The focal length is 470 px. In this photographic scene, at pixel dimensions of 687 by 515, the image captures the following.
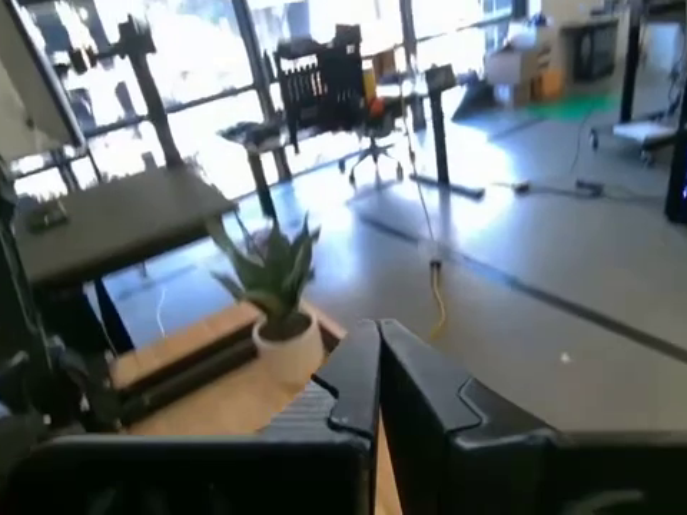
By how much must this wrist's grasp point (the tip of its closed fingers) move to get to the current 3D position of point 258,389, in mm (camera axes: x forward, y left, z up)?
(574, 135, -176)

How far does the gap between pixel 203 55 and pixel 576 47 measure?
12.201ft

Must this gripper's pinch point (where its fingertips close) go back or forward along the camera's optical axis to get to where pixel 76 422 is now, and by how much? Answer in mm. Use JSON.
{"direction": "forward", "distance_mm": 517}

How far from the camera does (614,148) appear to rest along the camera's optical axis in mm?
3580

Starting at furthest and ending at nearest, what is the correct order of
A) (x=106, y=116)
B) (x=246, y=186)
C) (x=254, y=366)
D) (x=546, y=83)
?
(x=546, y=83), (x=246, y=186), (x=106, y=116), (x=254, y=366)

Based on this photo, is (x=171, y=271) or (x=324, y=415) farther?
(x=171, y=271)

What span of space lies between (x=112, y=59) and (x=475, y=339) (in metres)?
1.641

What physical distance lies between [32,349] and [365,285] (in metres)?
2.014

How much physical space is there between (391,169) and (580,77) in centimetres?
252.8

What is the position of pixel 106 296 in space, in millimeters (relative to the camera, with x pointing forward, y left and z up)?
(1314, 679, -112)

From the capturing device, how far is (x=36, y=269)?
2.808 feet

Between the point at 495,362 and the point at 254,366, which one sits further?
the point at 495,362

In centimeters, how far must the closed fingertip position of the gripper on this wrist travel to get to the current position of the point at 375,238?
289.0

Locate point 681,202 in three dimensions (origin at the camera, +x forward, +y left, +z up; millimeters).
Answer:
(2497, -1811, 296)

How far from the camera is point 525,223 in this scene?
278.3 centimetres

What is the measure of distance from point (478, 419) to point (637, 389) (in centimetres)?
188.0

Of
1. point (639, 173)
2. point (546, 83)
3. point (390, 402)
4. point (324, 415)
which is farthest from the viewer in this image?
point (546, 83)

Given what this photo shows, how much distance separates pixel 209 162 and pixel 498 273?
2.516m

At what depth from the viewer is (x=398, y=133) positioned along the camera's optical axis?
13.724ft

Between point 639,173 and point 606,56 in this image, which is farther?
point 606,56

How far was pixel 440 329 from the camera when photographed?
6.825ft

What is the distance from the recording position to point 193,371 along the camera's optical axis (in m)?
0.725

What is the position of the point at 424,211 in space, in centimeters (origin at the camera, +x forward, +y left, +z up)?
(320.4, -55.2, 32.0)

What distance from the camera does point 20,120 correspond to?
2.611 meters

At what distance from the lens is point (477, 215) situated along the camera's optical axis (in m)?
2.993

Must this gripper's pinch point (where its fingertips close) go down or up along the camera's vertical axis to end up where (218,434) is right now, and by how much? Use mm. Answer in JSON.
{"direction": "down", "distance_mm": 219}

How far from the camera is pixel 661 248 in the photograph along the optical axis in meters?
2.323
